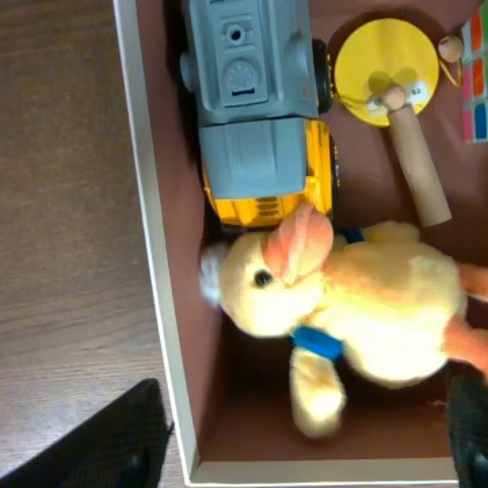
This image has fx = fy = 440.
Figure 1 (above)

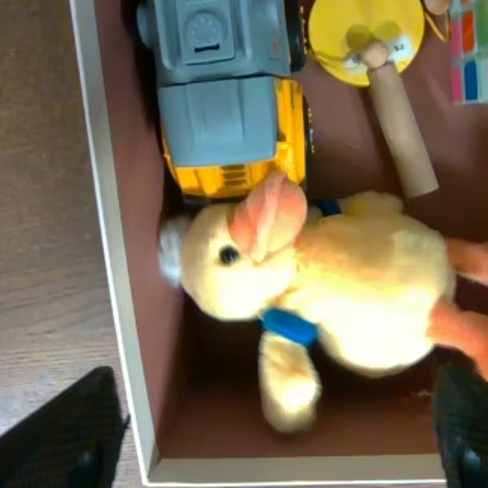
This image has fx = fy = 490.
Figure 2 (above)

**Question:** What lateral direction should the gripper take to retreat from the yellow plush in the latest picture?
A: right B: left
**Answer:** B

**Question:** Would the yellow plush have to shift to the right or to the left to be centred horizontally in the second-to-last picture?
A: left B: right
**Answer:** A

